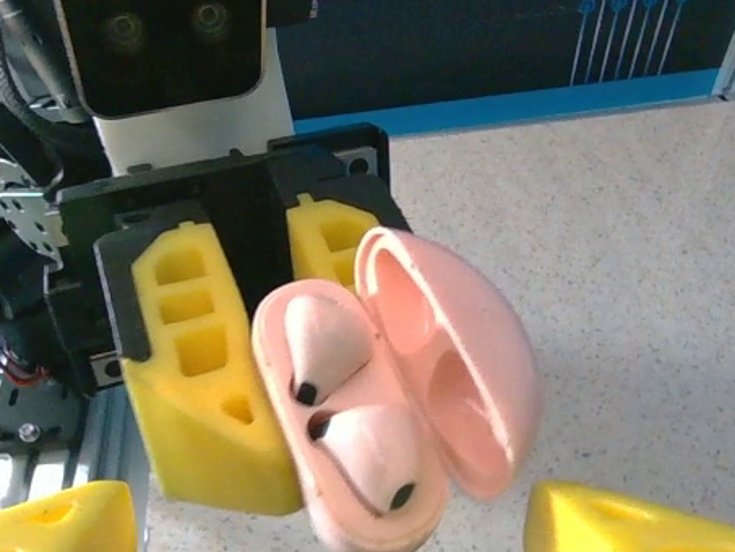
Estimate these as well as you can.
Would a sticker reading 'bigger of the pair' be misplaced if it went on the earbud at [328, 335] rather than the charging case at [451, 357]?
Yes.
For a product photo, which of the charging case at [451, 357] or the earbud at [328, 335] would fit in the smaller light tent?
The earbud.
